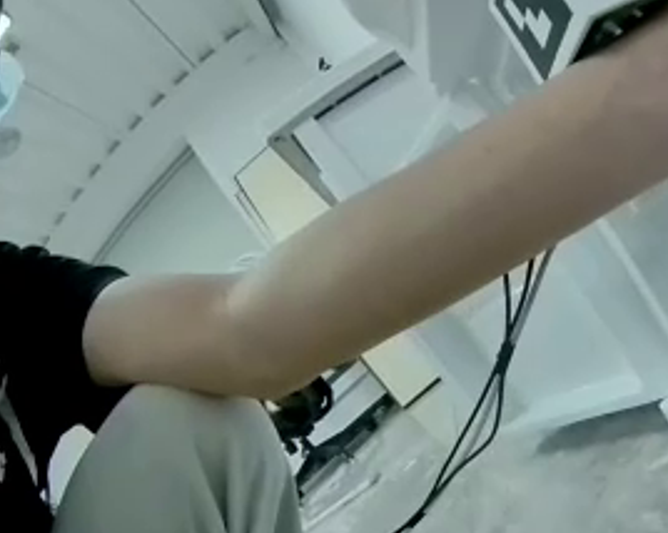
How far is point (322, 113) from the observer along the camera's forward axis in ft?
2.874

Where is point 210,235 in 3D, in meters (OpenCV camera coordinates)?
(-0.912, -0.245, 3.092)

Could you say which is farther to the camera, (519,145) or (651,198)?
(651,198)

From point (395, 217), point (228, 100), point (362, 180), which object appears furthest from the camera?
point (228, 100)

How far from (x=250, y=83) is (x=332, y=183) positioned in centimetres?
271.1

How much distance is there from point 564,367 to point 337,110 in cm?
71.8

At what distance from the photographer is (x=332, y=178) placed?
32.80 inches

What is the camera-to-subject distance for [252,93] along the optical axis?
122.88 inches

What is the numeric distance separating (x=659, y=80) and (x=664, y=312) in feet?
0.726

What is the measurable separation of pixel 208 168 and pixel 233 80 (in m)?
0.735

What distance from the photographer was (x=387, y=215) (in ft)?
0.591

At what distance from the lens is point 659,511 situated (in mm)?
173

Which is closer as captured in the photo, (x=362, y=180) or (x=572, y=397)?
(x=572, y=397)

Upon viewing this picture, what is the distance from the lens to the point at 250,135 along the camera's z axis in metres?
3.012

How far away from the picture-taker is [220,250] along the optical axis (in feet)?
9.927

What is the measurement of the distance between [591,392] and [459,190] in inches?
13.04

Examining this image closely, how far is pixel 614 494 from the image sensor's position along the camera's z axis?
23.4cm

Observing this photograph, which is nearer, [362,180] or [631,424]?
[631,424]

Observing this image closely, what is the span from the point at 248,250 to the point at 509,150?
2.849m

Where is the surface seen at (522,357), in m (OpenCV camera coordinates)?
(0.238, 0.112, 0.441)

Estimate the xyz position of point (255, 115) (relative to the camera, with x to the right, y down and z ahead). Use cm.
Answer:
(-61.3, -110.2, 305.0)

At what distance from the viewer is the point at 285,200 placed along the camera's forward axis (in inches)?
102.81

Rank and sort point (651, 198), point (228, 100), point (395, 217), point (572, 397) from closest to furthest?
1. point (395, 217)
2. point (651, 198)
3. point (572, 397)
4. point (228, 100)
